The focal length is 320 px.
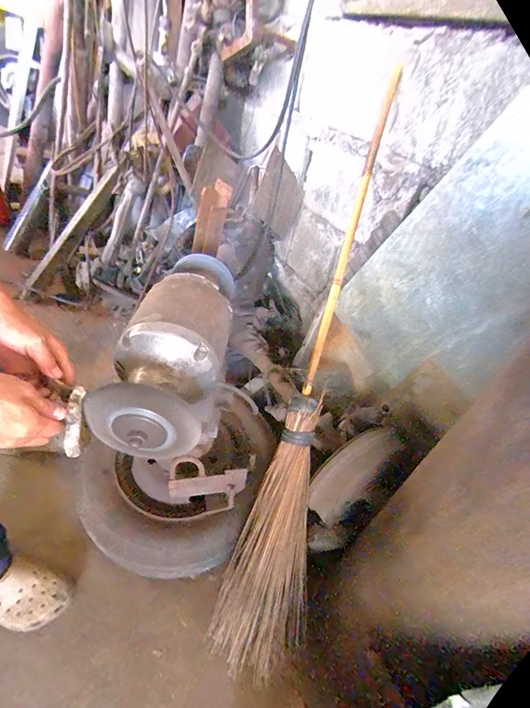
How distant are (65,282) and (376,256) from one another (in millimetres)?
1376

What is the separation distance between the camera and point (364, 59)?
0.804 m

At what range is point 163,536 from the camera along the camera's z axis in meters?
0.721

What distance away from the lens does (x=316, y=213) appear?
107.6cm

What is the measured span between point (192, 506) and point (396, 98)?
107.6 centimetres

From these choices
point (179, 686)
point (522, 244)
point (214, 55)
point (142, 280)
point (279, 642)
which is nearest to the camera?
point (522, 244)

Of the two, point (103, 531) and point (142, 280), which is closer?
point (103, 531)

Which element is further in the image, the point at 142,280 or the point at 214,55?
the point at 142,280

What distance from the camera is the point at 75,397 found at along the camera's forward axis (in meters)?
0.400

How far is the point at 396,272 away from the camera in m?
0.664

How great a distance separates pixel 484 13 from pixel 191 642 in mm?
1292

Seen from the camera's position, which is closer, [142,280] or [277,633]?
[277,633]

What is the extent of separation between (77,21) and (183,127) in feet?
1.569

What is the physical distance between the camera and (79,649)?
2.223ft

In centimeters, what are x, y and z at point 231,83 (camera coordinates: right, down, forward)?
(-12.8, -103.4, 123.5)

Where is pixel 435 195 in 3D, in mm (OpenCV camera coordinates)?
(296, -276, 561)

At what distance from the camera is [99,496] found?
743 mm

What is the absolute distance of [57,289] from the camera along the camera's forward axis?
4.817 ft

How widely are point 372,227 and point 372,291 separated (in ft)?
0.804

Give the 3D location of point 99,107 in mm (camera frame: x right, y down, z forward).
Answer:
(-708, -1056, 1382)

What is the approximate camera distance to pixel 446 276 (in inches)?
22.71

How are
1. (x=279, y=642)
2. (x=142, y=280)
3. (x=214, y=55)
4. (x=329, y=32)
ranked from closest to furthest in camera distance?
(x=279, y=642) < (x=329, y=32) < (x=214, y=55) < (x=142, y=280)

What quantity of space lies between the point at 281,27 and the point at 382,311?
3.502 feet
